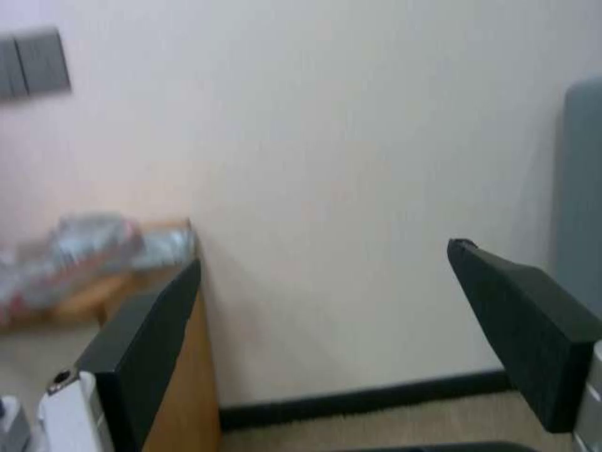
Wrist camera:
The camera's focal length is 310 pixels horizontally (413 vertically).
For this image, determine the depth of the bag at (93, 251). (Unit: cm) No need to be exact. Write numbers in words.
forty-three centimetres
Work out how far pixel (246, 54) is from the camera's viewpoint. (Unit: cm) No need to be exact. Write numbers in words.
sixty-two centimetres
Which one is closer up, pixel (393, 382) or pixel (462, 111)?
pixel (462, 111)
